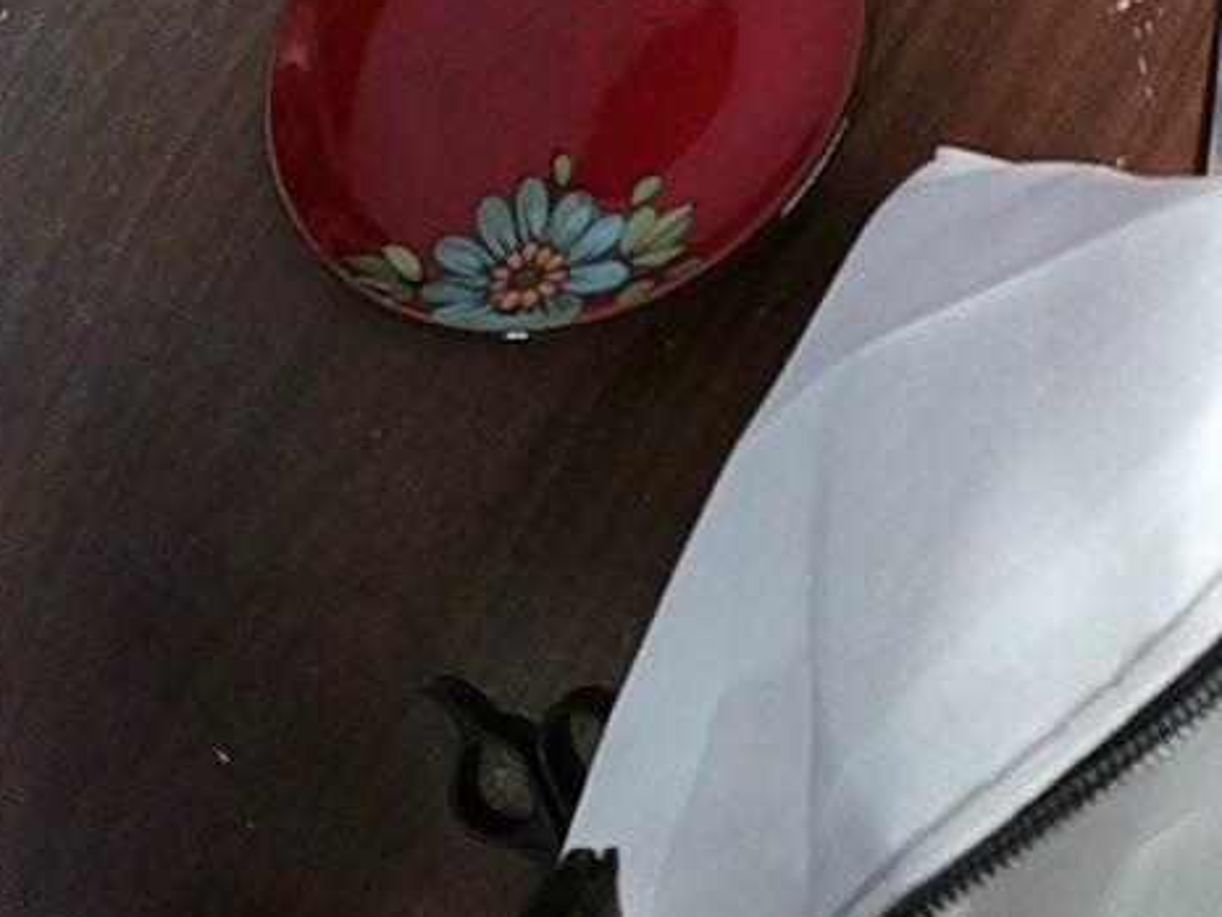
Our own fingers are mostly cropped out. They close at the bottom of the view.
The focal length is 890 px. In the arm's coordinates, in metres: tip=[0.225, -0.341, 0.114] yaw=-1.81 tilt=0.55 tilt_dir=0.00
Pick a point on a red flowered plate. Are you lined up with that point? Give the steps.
Red flowered plate: pixel (566, 67)
Spot straight below the gripper: (794, 714)
Gap right in the image ≈ -0.054 m
Gap up in the image ≈ 0.155 m
Image right, in the arm's axes = (cos(yaw), sin(yaw)) = (cos(-1.81), sin(-1.81)) = (-0.237, -0.972)
Image up, in the arm's axes = (-sin(yaw), cos(yaw)) = (0.972, -0.237)
Move = gap right × image right + gap up × image up = -0.054 × (-0.237, -0.972) + 0.155 × (0.972, -0.237) = (0.163, 0.016) m
Target = tip + move = (0.225, -0.341) + (0.163, 0.016) = (0.388, -0.325) m
Distance to move = √(0.163² + 0.016²) = 0.164 m
Lined up (within 0.02 m)? 0.164 ≥ 0.02, so no
